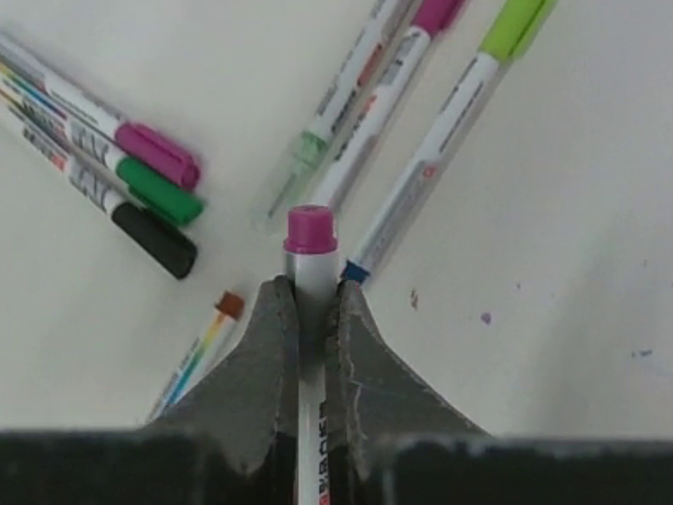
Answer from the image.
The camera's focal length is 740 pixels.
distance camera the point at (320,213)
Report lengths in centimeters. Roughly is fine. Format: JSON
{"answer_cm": 14}

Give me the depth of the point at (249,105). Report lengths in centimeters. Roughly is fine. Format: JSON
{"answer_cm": 30}

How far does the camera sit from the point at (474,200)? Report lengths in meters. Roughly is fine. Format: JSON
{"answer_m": 0.27}

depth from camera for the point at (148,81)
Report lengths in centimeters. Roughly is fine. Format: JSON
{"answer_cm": 32}

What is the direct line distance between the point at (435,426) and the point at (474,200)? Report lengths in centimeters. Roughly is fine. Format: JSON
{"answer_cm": 20}

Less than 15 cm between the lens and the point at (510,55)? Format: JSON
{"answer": false}

